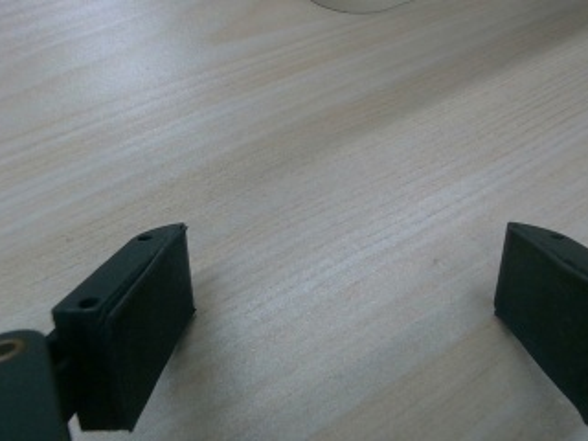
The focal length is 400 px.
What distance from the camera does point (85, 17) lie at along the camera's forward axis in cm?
16.5

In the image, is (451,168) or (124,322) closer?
(124,322)

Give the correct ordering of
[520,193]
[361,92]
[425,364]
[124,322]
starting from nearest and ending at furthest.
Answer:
1. [124,322]
2. [425,364]
3. [520,193]
4. [361,92]

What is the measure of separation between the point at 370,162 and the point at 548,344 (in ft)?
0.238

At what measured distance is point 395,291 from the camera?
10.7 centimetres

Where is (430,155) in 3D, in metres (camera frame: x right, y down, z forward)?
(0.045, -0.021, 0.128)

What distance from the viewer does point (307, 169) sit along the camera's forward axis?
12.6 cm

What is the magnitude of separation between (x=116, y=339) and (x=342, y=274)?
0.203 feet

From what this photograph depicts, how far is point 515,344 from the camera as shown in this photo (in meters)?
0.099

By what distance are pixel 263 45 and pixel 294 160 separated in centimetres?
5.7

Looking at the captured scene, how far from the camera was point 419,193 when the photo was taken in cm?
12.1

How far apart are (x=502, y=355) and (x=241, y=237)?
7.6 cm

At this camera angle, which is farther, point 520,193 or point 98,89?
point 98,89

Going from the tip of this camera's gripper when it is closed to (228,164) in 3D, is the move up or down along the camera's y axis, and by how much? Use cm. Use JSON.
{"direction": "up", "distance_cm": 2.5}

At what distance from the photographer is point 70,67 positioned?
0.151 meters

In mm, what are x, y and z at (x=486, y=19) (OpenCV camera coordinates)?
(79, -83, 159)

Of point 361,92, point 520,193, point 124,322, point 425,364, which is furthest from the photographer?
point 361,92

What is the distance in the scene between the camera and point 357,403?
0.308ft

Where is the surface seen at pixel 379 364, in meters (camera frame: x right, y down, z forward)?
(0.021, 0.036, 0.098)

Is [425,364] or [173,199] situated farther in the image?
[173,199]

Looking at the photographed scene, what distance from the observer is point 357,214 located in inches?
4.65

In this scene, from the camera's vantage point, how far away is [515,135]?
0.131m

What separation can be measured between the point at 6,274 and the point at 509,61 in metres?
0.181

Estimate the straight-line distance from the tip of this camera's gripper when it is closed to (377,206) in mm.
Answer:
17

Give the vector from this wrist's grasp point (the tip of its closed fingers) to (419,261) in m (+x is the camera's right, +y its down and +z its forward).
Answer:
(0.020, 0.004, -0.003)

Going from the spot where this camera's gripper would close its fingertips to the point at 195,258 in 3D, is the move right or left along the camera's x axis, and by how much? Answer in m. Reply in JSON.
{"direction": "left", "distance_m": 0.043}

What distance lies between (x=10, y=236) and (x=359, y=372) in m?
0.105
